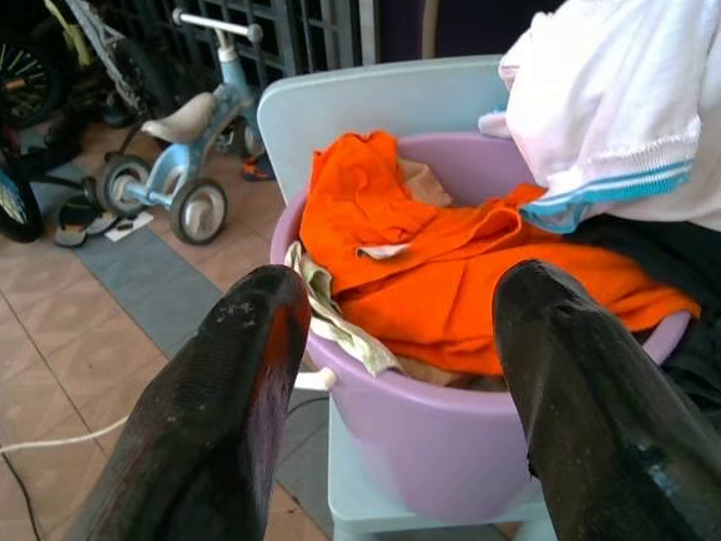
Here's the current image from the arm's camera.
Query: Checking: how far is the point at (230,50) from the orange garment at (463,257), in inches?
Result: About 48.0 inches, straight-line.
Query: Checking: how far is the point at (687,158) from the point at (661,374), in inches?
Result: About 10.0 inches, straight-line.
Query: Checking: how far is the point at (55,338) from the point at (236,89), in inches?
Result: About 30.9 inches, straight-line.
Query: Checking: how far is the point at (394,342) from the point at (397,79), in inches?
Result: About 11.8 inches, straight-line.
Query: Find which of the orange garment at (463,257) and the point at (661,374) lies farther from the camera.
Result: I'd go with the orange garment at (463,257).
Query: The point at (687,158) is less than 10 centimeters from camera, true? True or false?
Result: False
